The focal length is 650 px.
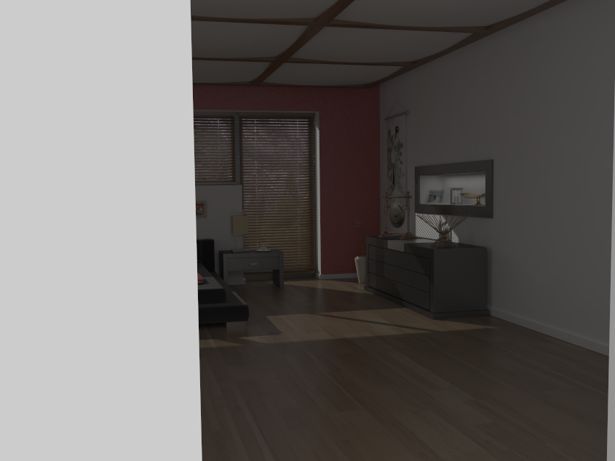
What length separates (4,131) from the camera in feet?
4.15

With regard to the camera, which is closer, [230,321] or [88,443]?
[88,443]

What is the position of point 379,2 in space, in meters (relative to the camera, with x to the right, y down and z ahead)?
(0.47, -1.49, 4.26)

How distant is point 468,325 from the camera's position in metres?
5.33

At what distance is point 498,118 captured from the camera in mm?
5562

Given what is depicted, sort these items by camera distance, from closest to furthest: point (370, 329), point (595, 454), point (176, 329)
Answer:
point (176, 329)
point (595, 454)
point (370, 329)

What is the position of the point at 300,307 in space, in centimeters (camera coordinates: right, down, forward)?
(-7, 74, 623)

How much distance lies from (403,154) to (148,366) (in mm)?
6401

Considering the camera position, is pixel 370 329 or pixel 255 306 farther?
pixel 255 306

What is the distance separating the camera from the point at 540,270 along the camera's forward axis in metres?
5.05

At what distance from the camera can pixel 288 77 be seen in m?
6.97

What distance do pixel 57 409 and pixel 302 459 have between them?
157 cm

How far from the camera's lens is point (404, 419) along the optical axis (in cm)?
317

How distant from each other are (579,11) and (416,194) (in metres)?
2.93

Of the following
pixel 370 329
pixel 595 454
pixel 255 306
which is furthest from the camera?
pixel 255 306

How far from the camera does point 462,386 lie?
12.1 ft

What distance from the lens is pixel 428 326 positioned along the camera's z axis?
5317 millimetres

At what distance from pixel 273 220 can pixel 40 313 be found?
6.86 metres

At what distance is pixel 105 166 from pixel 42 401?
0.50 meters

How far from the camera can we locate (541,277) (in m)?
5.04

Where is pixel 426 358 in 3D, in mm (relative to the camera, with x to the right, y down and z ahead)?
(786, 852, 4295)

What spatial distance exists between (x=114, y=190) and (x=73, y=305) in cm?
25

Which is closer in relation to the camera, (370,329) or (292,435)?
(292,435)
